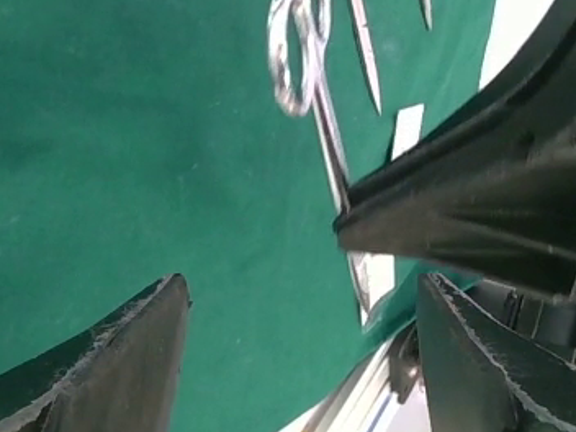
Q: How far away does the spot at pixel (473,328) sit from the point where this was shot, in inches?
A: That's 4.1 in.
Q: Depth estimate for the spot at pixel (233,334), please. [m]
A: Maybe 0.305 m.
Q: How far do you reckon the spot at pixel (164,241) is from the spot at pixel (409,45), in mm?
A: About 237 mm, straight-line.
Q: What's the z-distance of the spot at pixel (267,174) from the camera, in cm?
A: That's 29.8 cm.
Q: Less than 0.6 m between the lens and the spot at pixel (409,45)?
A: yes
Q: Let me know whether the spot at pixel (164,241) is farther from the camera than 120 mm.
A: yes
